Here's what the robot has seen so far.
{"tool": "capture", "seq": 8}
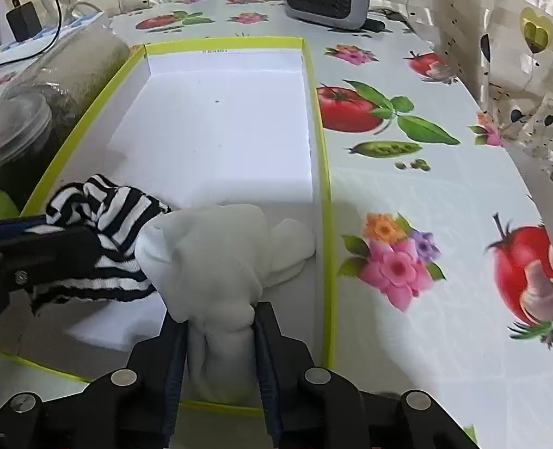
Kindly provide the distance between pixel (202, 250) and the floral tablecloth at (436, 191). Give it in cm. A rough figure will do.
16
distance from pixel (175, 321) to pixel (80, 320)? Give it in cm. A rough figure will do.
8
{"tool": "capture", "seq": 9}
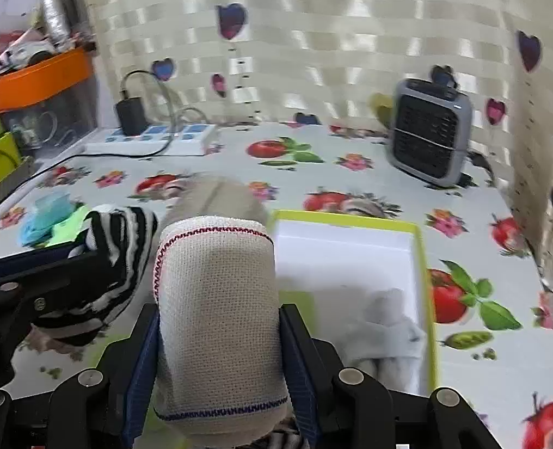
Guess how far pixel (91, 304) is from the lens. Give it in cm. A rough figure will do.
11
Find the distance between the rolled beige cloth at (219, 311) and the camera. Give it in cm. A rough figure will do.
10
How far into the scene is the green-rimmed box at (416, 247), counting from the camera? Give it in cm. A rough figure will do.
31
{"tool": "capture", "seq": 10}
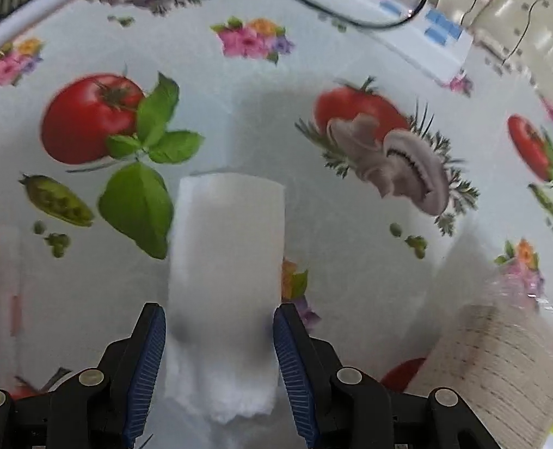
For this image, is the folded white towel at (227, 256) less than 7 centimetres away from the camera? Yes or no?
No
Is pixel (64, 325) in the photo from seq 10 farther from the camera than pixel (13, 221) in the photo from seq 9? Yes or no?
No
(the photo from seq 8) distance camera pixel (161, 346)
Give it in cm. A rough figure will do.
8
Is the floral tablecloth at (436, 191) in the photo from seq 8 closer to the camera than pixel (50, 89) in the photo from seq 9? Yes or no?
Yes
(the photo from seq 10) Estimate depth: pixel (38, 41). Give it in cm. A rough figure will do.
18
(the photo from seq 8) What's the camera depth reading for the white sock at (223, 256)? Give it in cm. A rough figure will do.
10
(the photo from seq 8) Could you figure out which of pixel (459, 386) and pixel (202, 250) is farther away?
pixel (459, 386)
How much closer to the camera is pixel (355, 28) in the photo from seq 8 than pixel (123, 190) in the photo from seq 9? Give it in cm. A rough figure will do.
9
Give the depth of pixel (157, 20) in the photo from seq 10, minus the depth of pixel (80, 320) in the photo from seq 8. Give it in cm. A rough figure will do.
6
